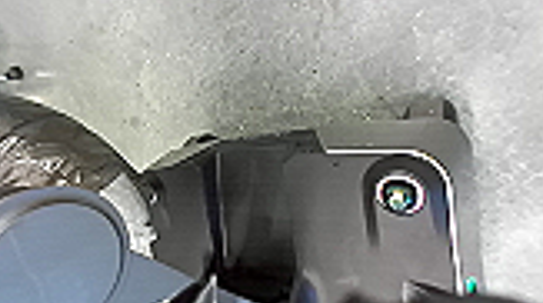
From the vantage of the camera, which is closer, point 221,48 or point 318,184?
point 318,184

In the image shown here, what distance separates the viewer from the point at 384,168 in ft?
1.248

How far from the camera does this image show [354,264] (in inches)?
17.04

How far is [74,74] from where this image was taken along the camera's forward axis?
120.0cm

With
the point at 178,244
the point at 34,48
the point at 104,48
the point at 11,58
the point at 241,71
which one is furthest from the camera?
the point at 11,58

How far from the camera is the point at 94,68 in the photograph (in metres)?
1.114

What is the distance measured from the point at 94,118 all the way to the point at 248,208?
37.83 inches

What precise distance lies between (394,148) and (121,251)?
0.329 m

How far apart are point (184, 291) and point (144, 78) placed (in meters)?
0.994

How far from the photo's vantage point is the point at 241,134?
840mm

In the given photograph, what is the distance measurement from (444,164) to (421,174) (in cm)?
2.7

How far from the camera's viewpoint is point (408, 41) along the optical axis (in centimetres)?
56.8

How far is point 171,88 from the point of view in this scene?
93.0 cm

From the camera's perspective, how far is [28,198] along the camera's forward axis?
238 mm

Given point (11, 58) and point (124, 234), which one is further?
point (11, 58)

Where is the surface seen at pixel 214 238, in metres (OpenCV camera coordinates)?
(-0.114, 0.175, 0.606)

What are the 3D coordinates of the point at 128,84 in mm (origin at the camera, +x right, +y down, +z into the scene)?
(-497, -232, 1041)

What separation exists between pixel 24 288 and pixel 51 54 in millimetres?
1357

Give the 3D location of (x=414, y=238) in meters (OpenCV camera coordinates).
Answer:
(0.181, 0.110, 0.381)

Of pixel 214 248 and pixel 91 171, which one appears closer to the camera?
pixel 91 171

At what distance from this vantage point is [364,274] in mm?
427

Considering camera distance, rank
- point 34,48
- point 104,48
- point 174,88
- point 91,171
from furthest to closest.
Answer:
point 34,48
point 104,48
point 174,88
point 91,171

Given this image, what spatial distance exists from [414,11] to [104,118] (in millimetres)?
1120
